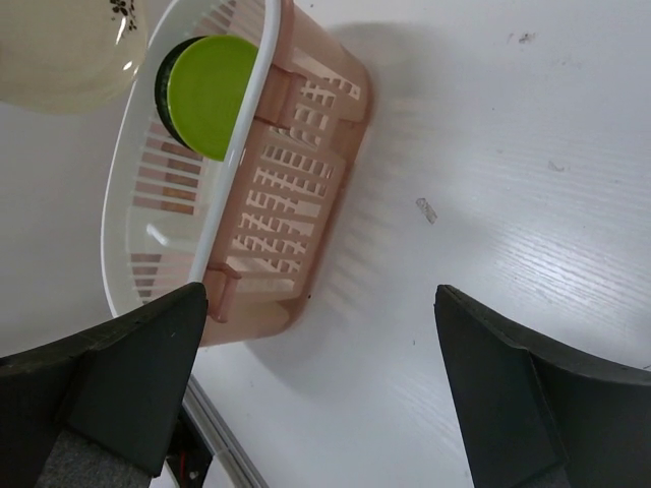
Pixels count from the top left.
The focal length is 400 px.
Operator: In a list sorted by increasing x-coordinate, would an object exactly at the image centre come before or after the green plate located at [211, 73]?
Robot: after
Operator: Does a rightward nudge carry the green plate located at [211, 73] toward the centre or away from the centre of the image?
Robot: toward the centre
